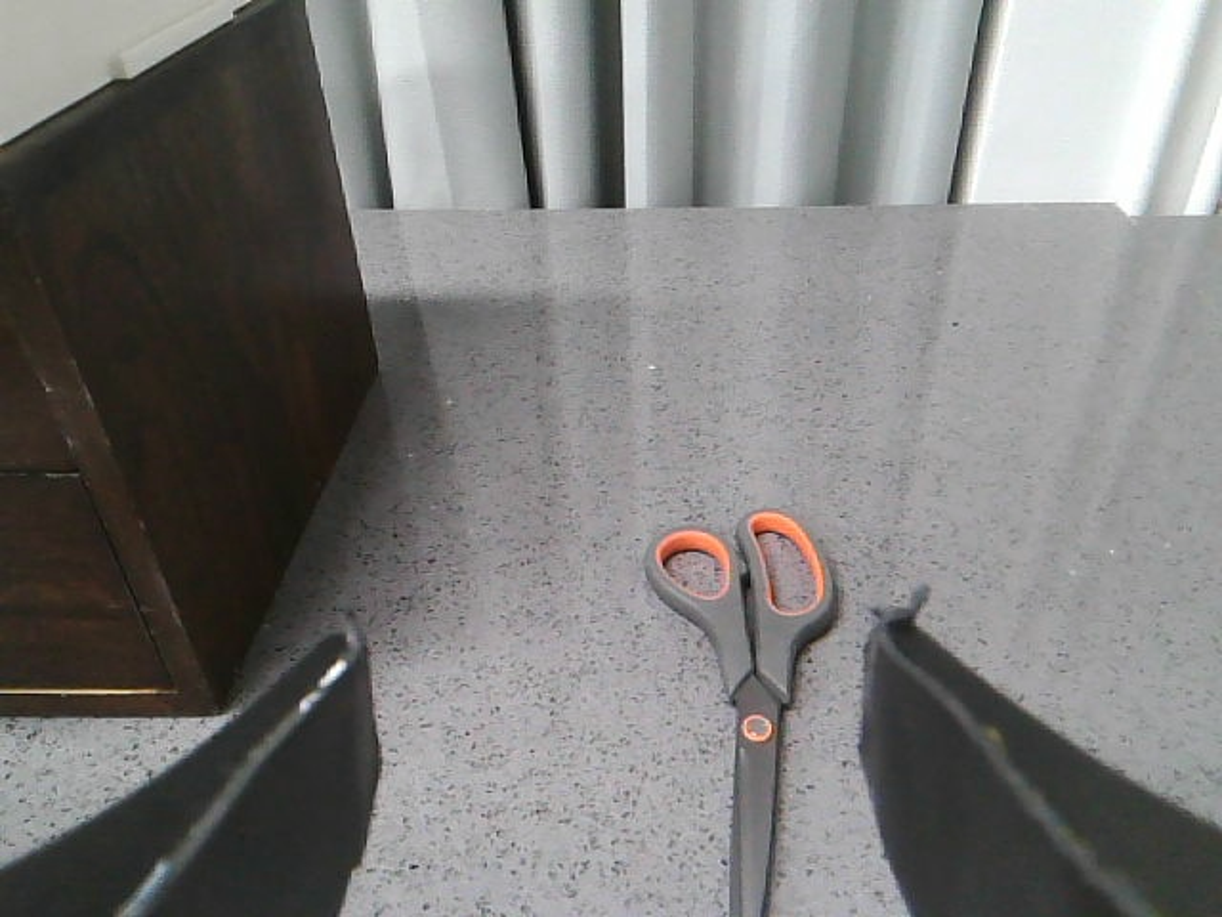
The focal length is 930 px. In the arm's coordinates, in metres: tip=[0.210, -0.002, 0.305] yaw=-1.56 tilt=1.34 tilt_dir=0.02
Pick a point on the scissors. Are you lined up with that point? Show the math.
Scissors: pixel (747, 648)
Where the gripper would land if lowered vertically: below the picture
Gap right in the picture: about 0.040 m
Gap up in the picture: about 0.171 m
Picture right, in the arm's axes = (cos(yaw), sin(yaw)) = (cos(-1.56), sin(-1.56)) = (0.011, -1.000)
Picture up, in the arm's axes = (-sin(yaw), cos(yaw)) = (1.000, 0.011)
Move = gap right * picture right + gap up * picture up = 0.040 * (0.011, -1.000) + 0.171 * (1.000, 0.011) = (0.171, -0.038) m
Goal = tip + move = (0.210, -0.002) + (0.171, -0.038) = (0.381, -0.040) m
Length of the move = sqrt(0.171^2 + (-0.038)^2) = 0.175 m
Lined up (within 0.02 m)? 0.175 >= 0.02, so no
